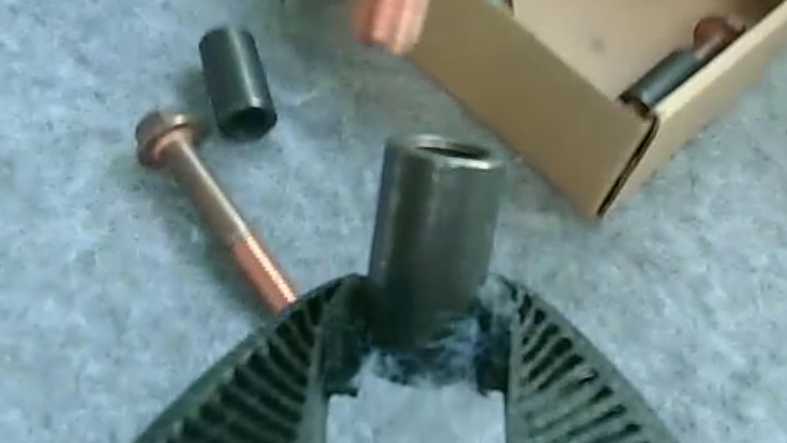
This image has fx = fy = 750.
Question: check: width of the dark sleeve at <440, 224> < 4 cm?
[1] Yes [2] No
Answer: [1] Yes

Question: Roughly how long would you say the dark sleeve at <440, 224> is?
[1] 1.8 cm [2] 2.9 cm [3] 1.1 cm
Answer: [2] 2.9 cm

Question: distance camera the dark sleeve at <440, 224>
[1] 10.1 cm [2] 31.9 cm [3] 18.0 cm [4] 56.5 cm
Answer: [1] 10.1 cm

